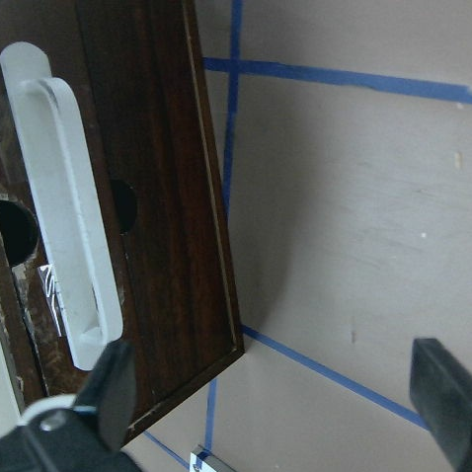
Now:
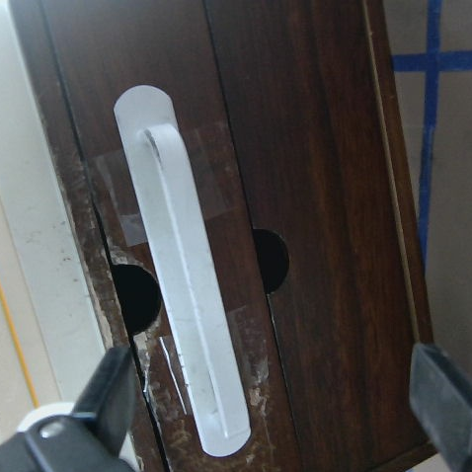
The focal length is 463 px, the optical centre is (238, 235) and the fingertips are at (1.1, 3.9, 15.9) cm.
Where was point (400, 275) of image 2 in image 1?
[212, 224]
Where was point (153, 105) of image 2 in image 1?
[34, 60]
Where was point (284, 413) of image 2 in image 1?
[136, 332]
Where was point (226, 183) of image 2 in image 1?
[91, 137]
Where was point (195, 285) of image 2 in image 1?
[84, 212]
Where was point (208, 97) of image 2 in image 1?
[76, 63]
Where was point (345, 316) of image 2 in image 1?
[177, 254]
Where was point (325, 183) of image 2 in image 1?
[162, 147]
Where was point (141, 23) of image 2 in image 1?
out of view
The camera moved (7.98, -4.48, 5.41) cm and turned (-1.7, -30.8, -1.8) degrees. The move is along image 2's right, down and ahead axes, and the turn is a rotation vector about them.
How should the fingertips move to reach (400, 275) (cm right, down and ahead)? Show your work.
Same point in image 1: (212, 224)
Lens distortion: small
Corrected for the turn = (212, 224) rotated by (1.7, 30.8, 1.8) degrees = (481, 211)
Parallax in x = 481 − 400 = 81 px
Pixels from centre = 481 − 238 = 243 px
Depth = (focal length × move right − pixels from centre × move ahead) ÷ parallax = (463 × 7.98 − 243 × 5.41) ÷ 81 = (3694.74 − 1314.63) ÷ 81 = 2380.11 ÷ 81 = 29.4 cm
Right of the camera = (x − centre x) × depth ÷ focal length = (400 − 238) × 29.4 ÷ 463 = 10.3 cm
Down from the camera = (y − centre y) × depth ÷ focal length = (275 − 235) × 29.4 ÷ 463 = 2.5 cm
Offset = (right, down, depth) − fingertips = (10.3, 2.5, 29.4) − (1.1, 3.9, 15.9) = (9.2, -1.4, 13.5) cm
Between the fingers? no
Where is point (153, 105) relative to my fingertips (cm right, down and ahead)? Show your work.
Same point in image 1: (34, 60)
Lens distortion: small
Corrected for the turn = (34, 60) rotated by (1.7, 30.8, 1.8) degrees = (300, 56)
Parallax in x = 300 − 153 = 147 px
Pixels from centre = 300 − 238 = 62 px
Depth = (focal length × move right − pixels from centre × move ahead) ÷ parallax = (463 × 7.98 − 62 × 5.41) ÷ 147 = (3694.74 − 335.42) ÷ 147 = 3359.32 ÷ 147 = 22.9 cm
Right of the camera = (x − centre x) × depth ÷ focal length = (153 − 238) × 22.9 ÷ 463 = -4.2 cm
Down from the camera = (y − centre y) × depth ÷ focal length = (105 − 235) × 22.9 ÷ 463 = -6.4 cm
Offset = (right, down, depth) − fingertips = (-4.2, -6.4, 22.9) − (1.1, 3.9, 15.9) = (-5.3, -10.3, 7.0) cm
Between the fingers? no
